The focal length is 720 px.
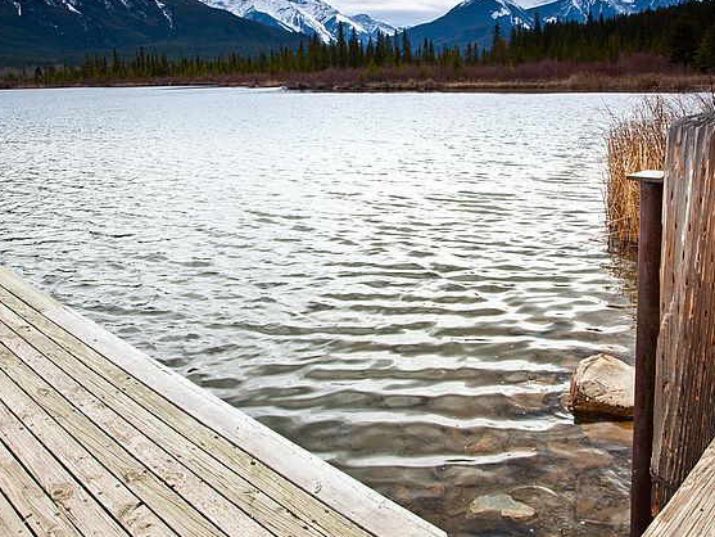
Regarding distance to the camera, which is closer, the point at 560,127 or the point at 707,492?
the point at 707,492

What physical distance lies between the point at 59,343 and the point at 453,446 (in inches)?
110

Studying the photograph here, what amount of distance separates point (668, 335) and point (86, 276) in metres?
7.67

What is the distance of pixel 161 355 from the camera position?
6.45m

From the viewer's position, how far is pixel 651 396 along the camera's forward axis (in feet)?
10.4

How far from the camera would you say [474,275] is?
8386 mm

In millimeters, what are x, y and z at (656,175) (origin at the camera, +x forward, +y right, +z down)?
(2783, 1186, -369)

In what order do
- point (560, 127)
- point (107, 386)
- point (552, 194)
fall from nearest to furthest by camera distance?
point (107, 386), point (552, 194), point (560, 127)

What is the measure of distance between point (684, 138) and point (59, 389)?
3618 mm

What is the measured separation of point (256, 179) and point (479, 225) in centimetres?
713

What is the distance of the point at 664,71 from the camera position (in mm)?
66043

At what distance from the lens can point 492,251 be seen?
9494 millimetres

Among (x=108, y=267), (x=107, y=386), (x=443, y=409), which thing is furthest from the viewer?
(x=108, y=267)

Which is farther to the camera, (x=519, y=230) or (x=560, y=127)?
(x=560, y=127)

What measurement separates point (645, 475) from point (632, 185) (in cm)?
773

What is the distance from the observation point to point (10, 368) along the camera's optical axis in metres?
4.69

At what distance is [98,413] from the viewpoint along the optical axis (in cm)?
398

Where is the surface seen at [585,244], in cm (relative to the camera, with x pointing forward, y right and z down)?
(988, 319, -34)

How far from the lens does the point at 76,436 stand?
3723mm

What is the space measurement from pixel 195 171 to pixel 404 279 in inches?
444

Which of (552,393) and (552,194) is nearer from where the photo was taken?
(552,393)

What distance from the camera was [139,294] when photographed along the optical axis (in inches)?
320

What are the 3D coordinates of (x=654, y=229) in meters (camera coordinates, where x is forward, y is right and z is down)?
(2.84, 1.19, -0.16)
